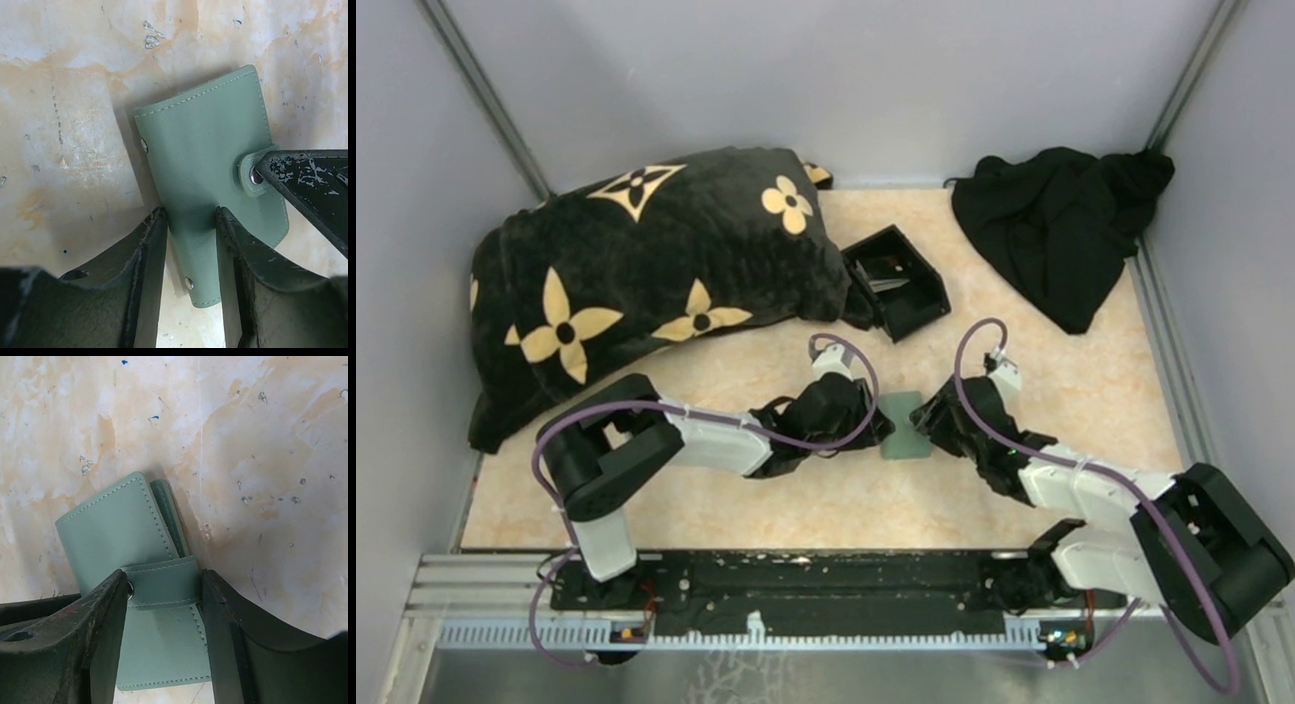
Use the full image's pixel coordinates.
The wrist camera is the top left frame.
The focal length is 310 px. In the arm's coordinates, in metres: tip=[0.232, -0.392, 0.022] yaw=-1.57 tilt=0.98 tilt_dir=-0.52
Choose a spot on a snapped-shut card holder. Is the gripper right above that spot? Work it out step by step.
Snapped-shut card holder: at (203, 138)
Where the gripper would land: (189, 214)
Error right in the image ≈ 0.002 m
Error up in the image ≈ 0.036 m
Image right, in the arm's axes = (cos(yaw), sin(yaw)) = (cos(-1.57), sin(-1.57)) = (0.001, -1.000)
Image up, in the arm's axes = (-sin(yaw), cos(yaw)) = (1.000, 0.001)
Move = error right × image right + error up × image up = 0.002 × (0.001, -1.000) + 0.036 × (1.000, 0.001) = (0.036, -0.002) m
New position = tip + move = (0.232, -0.392) + (0.036, -0.002) = (0.268, -0.394) m
Length of the move = √(0.036² + (-0.002)²) = 0.036 m
Lined up (within 0.02 m)? 0.036 ≥ 0.02, so no
